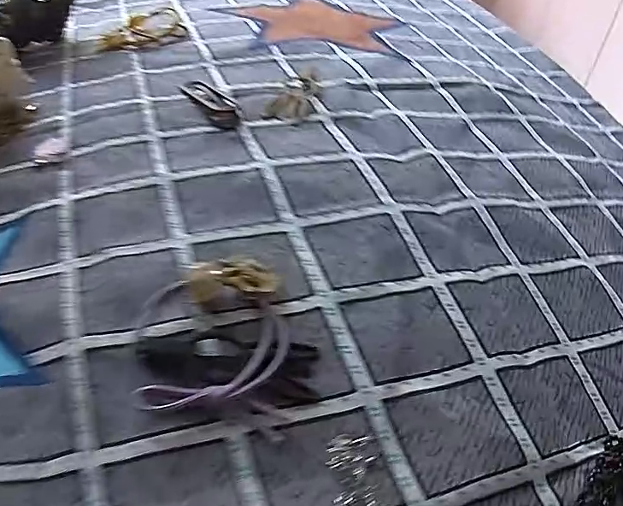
Which of these is closer to the viewer: the grey checked cloth at [377, 223] or the point at [619, 126]?
A: the point at [619, 126]
B: the grey checked cloth at [377, 223]
B: the grey checked cloth at [377, 223]
Find the distance between the point at [6, 121] and the camera.
A: 25cm
B: 11cm
C: 54cm
A: 25cm
how far away is the point at [167, 138] from the camera in this shot
A: 24cm
B: 37cm
A: 24cm
Tell me which of the point at [322, 490] and the point at [600, 230] is more distant from the lens.
A: the point at [322, 490]
B: the point at [600, 230]
B: the point at [600, 230]
The point at [531, 226] is how far from the camera?
A: 46cm
B: 23cm
B: 23cm
Distance of the point at [474, 167] from the lens?
A: 13cm
B: 26cm
C: 49cm
D: 95cm
B: 26cm
What distance is there between the point at [531, 226] and the grey checked cloth at [377, 223]?
A: 8cm
B: 16cm
A: 8cm
